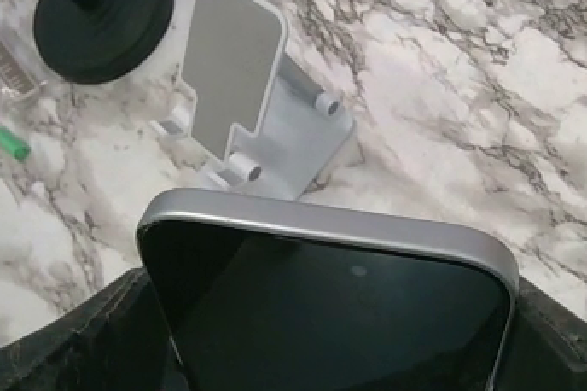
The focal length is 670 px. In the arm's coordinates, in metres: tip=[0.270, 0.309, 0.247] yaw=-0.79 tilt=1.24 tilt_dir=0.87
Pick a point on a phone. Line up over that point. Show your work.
Phone: pixel (337, 332)
Going straight down, the gripper lands at: (328, 287)
Gap right in the image ≈ 0.007 m
Gap up in the image ≈ -0.013 m
Image right, in the arm's axes = (cos(yaw), sin(yaw)) = (cos(-0.79), sin(-0.79)) = (0.704, -0.710)
Image up, in the arm's axes = (-sin(yaw), cos(yaw)) = (0.710, 0.704)
Move = gap right * image right + gap up * image up = 0.007 * (0.704, -0.710) + (-0.013) * (0.710, 0.704) = (-0.004, -0.014) m
New position = tip + move = (0.270, 0.309) + (-0.004, -0.014) = (0.266, 0.295) m
Distance to move = sqrt((-0.004)^2 + (-0.014)^2) = 0.015 m
Lined up already (within 0.02 m)? 0.015 < 0.02, so yes
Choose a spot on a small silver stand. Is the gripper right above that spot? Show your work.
Small silver stand: pixel (234, 67)
Going straight down, the gripper lands at: (328, 287)
Gap right in the image ≈ -0.088 m
Gap up in the image ≈ 0.146 m
Image right, in the arm's axes = (cos(yaw), sin(yaw)) = (cos(-0.79), sin(-0.79)) = (0.704, -0.710)
Image up, in the arm's axes = (-sin(yaw), cos(yaw)) = (0.710, 0.704)
Move = gap right * image right + gap up * image up = -0.088 * (0.704, -0.710) + 0.146 * (0.710, 0.704) = (0.042, 0.165) m
New position = tip + move = (0.270, 0.309) + (0.042, 0.165) = (0.312, 0.474) m
Distance to move = sqrt(0.042^2 + 0.165^2) = 0.170 m
Lined up (within 0.02 m)? 0.170 >= 0.02, so no
